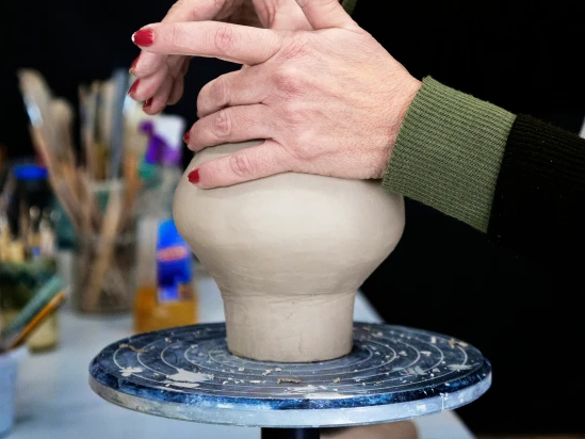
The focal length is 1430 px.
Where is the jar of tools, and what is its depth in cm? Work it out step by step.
Pixel: (28, 249)
Opposite edges: (26, 164), (32, 350)
Apparent span = √((32 - 26)² + (350 - 164)²) = 186 px
Real span ≈ 16.8 cm
Distance from the camera = focal length · real span / apparent span = 1430 · 16.8 / 186 = 129.2 cm
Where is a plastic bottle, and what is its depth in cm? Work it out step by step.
Pixel: (162, 234)
Opposite edges: (160, 117), (162, 326)
Apparent span = √((162 - 160)² + (326 - 117)²) = 209 px
Real span ≈ 19.2 cm
Distance from the camera = focal length · real span / apparent span = 1430 · 19.2 / 209 = 131.4 cm
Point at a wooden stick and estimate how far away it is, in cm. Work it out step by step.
Pixel: (104, 247)
Opposite edges: (90, 309), (118, 182)
Apparent span = √((118 - 90)² + (309 - 182)²) = 130 px
Real span ≈ 12.5 cm
Distance from the camera = focal length · real span / apparent span = 1430 · 12.5 / 130 = 137.5 cm
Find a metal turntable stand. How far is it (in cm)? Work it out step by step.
Pixel: (290, 387)
Opposite edges: (88, 380), (488, 380)
Apparent span = 488 - 88 = 400 px
Real span ≈ 24.1 cm
Distance from the camera = focal length · real span / apparent span = 1430 · 24.1 / 400 = 86.2 cm
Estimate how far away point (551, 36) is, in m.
1.28
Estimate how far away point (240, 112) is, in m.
0.94
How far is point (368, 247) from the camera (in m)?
0.93
